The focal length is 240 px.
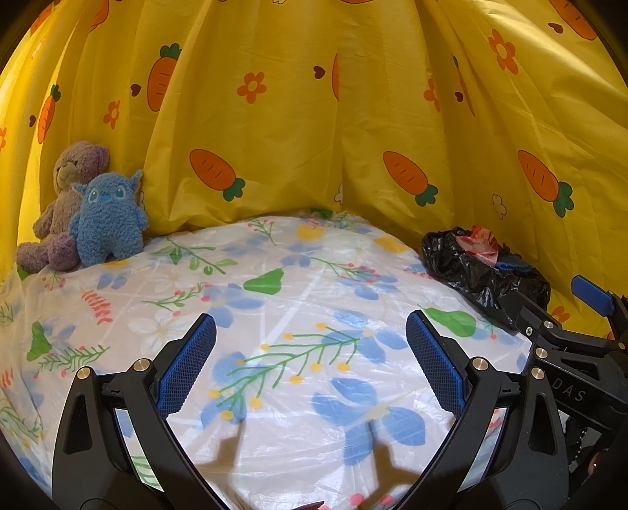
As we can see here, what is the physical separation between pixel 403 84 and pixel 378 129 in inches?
5.59

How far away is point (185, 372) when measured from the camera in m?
0.075

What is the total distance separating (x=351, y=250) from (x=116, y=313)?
0.441 meters

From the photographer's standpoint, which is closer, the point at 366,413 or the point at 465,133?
the point at 366,413

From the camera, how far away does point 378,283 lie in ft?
1.290

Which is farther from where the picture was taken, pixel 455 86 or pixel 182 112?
pixel 455 86

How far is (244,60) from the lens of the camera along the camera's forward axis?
0.435m

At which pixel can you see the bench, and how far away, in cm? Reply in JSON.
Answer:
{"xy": [275, 392], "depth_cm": 19.2}

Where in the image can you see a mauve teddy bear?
[67,196]

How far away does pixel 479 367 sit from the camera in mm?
59

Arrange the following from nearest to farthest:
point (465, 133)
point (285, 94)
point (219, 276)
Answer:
point (219, 276) < point (285, 94) < point (465, 133)

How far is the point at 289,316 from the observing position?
0.991ft

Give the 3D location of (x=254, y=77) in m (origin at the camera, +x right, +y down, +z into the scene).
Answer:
(-0.134, -0.411, 0.452)

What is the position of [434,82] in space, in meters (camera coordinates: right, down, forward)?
(0.301, -0.409, 0.419)

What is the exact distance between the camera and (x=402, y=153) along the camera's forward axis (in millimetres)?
532

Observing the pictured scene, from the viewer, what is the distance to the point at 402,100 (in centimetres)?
46.0

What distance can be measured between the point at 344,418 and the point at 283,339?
0.119 m

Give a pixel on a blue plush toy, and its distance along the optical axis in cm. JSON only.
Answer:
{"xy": [110, 224], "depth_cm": 36.4}

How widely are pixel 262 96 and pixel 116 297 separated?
20.09 inches

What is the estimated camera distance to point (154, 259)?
15.74 inches
